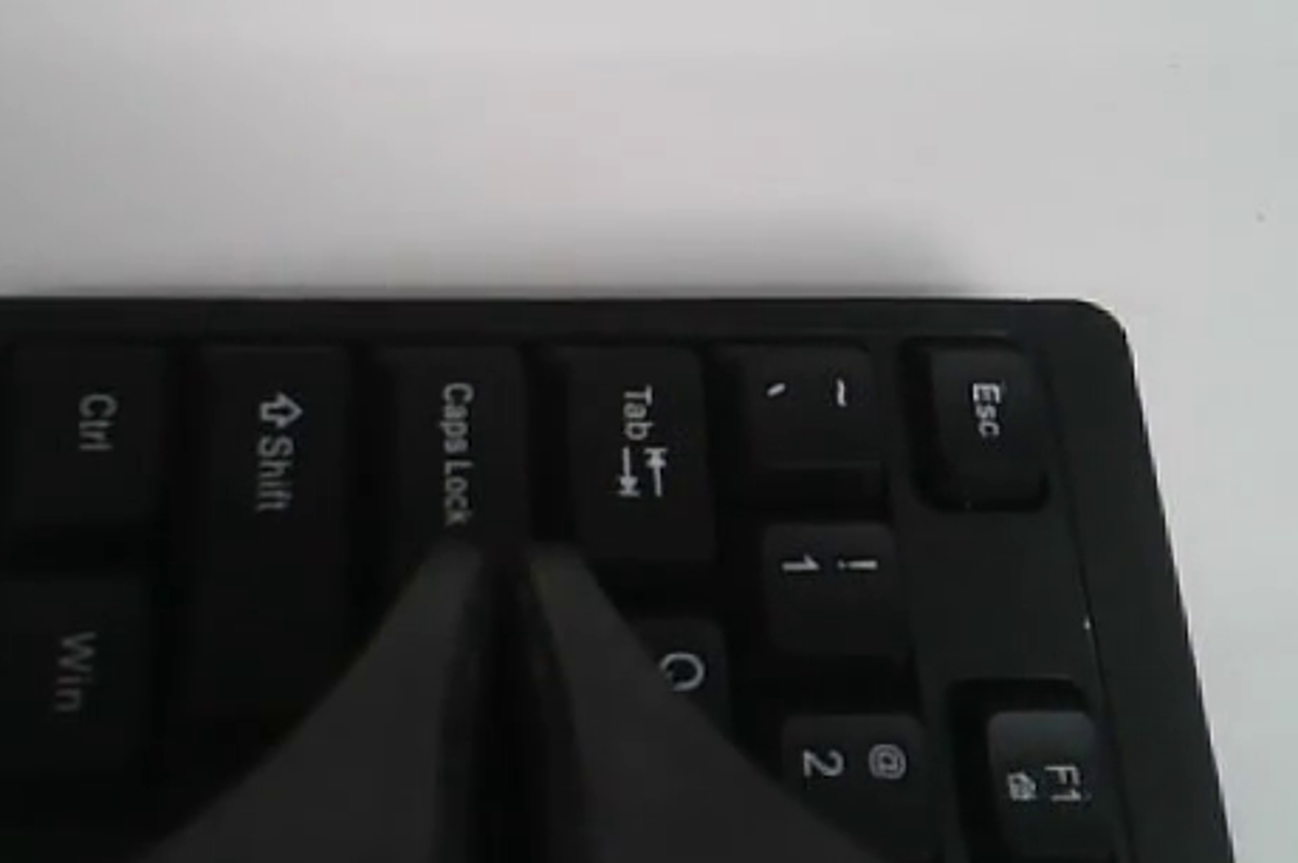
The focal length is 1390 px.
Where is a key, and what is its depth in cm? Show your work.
Location: (269, 616)
Opposite edges: (267, 713), (276, 352)
Size in pixels = √((276 − 267)² + (713 − 352)²) = 361 px
Physical size ≈ 3.7 cm
Depth = focal length × physical size ÷ size in pixels = 1390 × 3.7 ÷ 361 = 14.2 cm
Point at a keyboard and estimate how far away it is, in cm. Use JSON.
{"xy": [131, 523], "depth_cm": 13.9}
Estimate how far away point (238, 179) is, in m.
0.175
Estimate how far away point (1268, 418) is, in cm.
17.7
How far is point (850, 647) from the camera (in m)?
0.139
